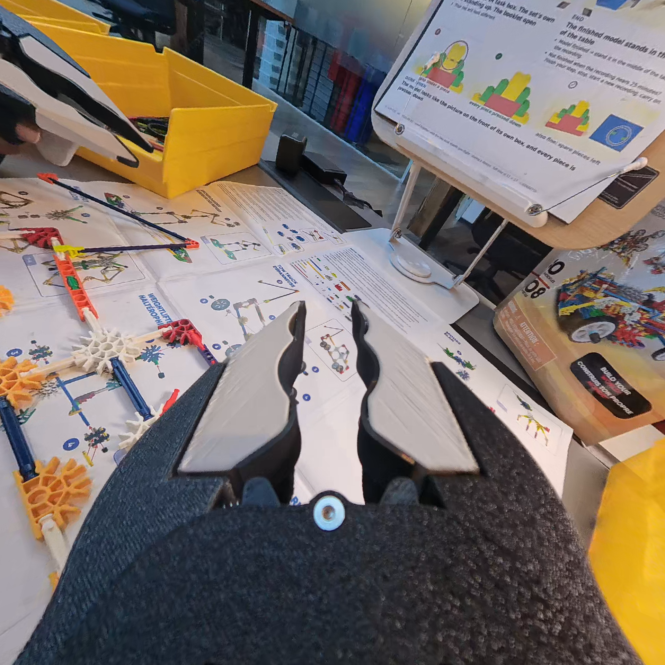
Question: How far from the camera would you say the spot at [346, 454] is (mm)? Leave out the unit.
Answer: 211

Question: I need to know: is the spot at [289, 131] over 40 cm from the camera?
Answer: Yep.

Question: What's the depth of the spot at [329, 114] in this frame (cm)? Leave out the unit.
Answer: 435.7

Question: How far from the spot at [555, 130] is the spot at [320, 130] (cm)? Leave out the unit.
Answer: 479.4

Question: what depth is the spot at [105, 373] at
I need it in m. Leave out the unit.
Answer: 0.191

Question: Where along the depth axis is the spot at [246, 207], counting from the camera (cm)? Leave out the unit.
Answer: 40.6

